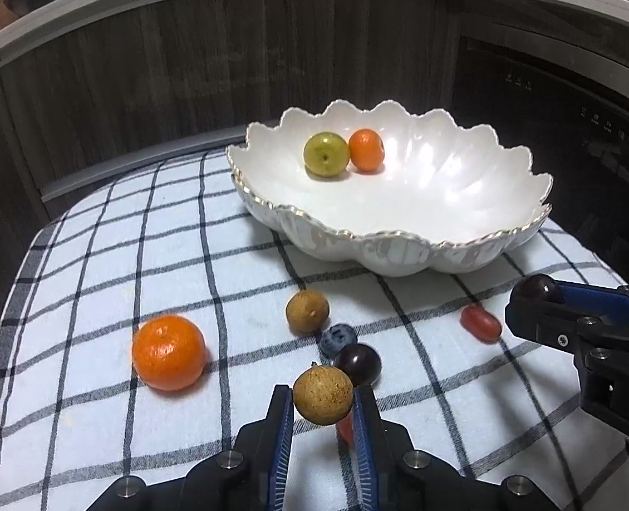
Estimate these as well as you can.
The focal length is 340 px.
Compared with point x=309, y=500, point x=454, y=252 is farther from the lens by 2.4 in.
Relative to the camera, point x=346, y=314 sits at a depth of 8.7 in.
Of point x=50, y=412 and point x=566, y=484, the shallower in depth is point x=566, y=484.
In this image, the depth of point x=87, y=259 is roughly 10.8 in.
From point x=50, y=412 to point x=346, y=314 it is 8.4 in.
